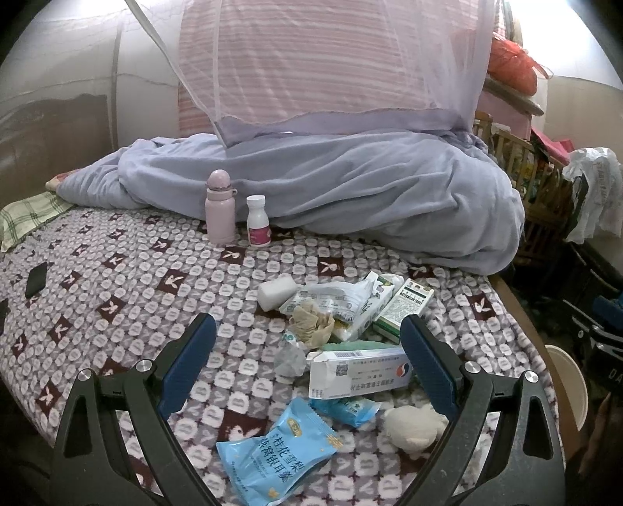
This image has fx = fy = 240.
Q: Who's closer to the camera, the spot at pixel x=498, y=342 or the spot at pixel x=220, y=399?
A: the spot at pixel x=220, y=399
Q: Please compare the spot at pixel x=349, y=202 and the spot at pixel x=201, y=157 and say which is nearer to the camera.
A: the spot at pixel x=349, y=202
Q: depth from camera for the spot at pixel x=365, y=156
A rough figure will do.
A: 44 cm
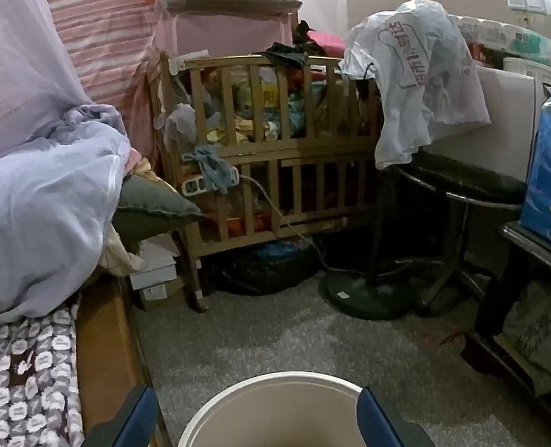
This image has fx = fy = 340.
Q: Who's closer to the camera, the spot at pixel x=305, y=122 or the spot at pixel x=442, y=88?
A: the spot at pixel x=442, y=88
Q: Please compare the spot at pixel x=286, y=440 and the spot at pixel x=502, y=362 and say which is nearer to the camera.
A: the spot at pixel x=286, y=440
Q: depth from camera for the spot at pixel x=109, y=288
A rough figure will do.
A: 46 cm
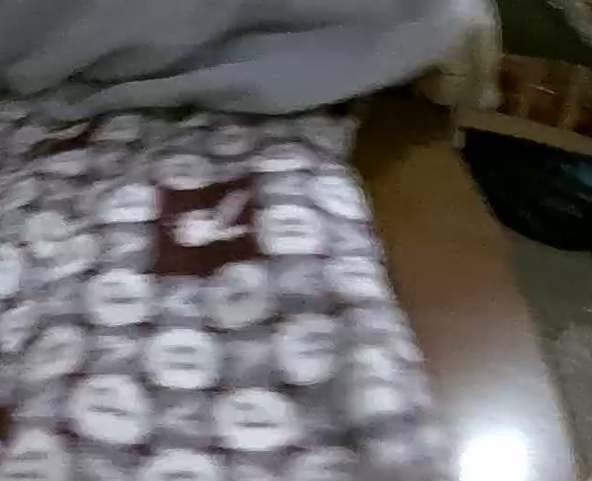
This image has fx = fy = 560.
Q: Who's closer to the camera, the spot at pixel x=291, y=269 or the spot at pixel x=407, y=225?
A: the spot at pixel x=291, y=269
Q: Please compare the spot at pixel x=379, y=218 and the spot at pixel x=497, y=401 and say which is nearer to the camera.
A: the spot at pixel x=497, y=401
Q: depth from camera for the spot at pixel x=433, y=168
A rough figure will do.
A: 31 cm
